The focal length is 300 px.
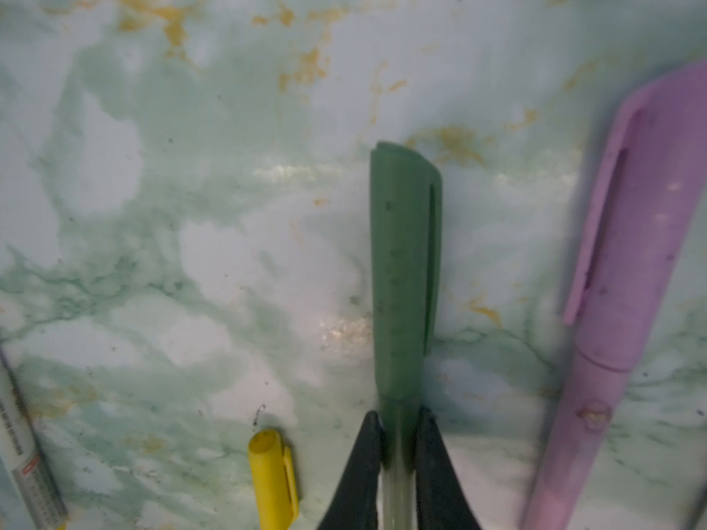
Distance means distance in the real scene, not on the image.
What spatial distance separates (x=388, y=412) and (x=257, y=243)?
0.058 metres

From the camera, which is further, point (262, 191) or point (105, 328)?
point (105, 328)

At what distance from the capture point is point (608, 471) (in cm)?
8.1

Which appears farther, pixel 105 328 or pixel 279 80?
pixel 105 328

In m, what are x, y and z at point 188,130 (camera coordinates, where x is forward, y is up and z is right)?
(0.086, 0.035, -0.044)

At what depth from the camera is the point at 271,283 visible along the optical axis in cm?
9.5

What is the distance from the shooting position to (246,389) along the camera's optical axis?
0.376 feet

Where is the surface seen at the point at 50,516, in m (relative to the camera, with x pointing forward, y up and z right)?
(0.180, -0.120, -0.154)

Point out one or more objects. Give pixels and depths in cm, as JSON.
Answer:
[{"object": "pink pen", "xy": [625, 274], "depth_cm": 5.4}, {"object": "dark green pen", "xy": [397, 403], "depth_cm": 7.6}]

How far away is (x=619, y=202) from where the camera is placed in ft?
0.176

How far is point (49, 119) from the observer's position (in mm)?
100

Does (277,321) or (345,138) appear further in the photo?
(277,321)

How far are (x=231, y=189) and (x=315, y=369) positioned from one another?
5.8 cm

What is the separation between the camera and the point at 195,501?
0.488 feet

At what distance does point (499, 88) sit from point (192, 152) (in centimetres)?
8.1

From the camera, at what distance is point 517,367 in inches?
3.11

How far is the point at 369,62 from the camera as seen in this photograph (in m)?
0.066

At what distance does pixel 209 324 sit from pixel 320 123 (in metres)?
0.074
